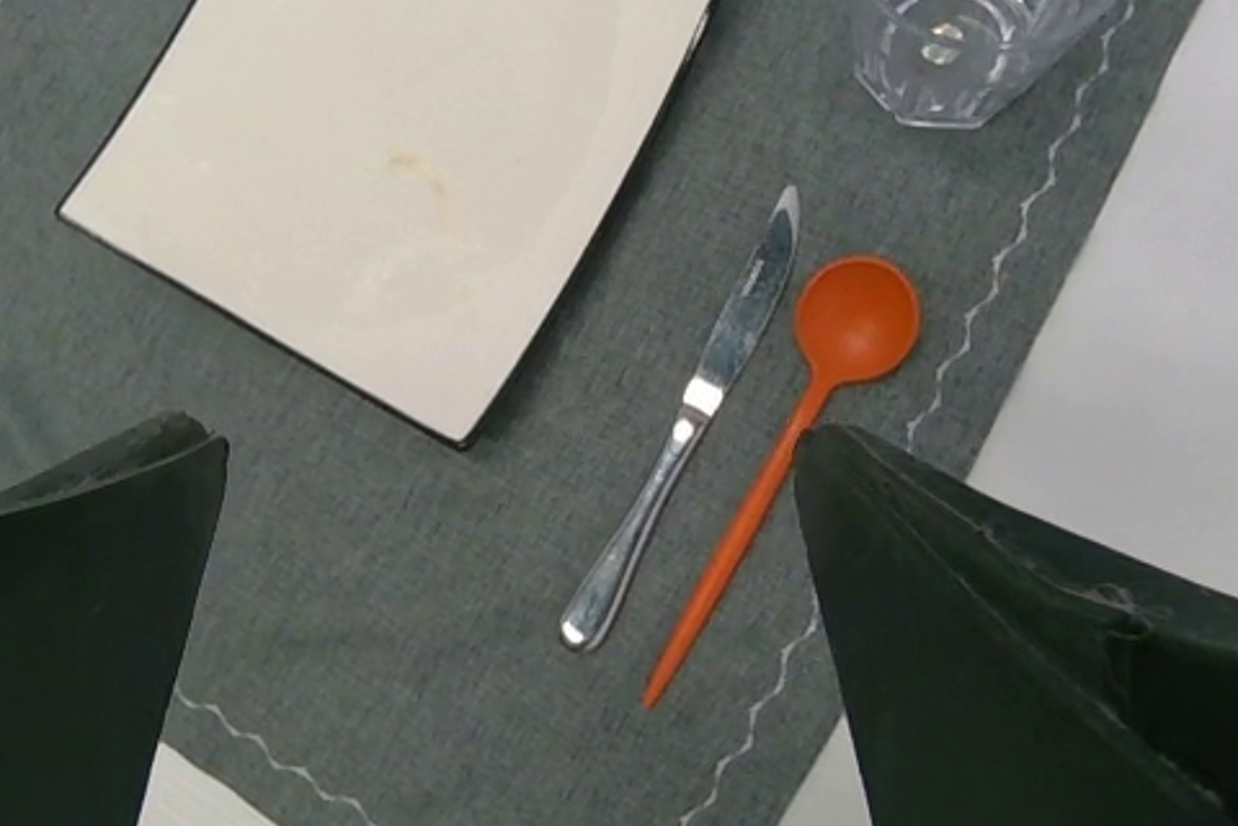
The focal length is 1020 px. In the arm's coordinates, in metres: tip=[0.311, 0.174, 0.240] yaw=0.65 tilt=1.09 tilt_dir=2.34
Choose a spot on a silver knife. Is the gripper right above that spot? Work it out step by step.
Silver knife: at (689, 419)
Going straight down, the gripper lands at: (660, 483)
Gap right in the picture: about 0.011 m
Gap up in the picture: about 0.023 m
Picture right, in the arm's axes = (cos(yaw), sin(yaw)) = (cos(0.65), sin(0.65)) = (0.796, 0.605)
Picture up, in the arm's axes = (-sin(yaw), cos(yaw)) = (-0.605, 0.796)
Move = gap right * picture right + gap up * picture up = 0.011 * (0.796, 0.605) + 0.023 * (-0.605, 0.796) = (-0.005, 0.025) m
Target = tip + move = (0.311, 0.174) + (-0.005, 0.025) = (0.306, 0.199) m
Length of the move = sqrt((-0.005)^2 + 0.025^2) = 0.025 m
Lined up (within 0.02 m)? 0.025 >= 0.02, so no
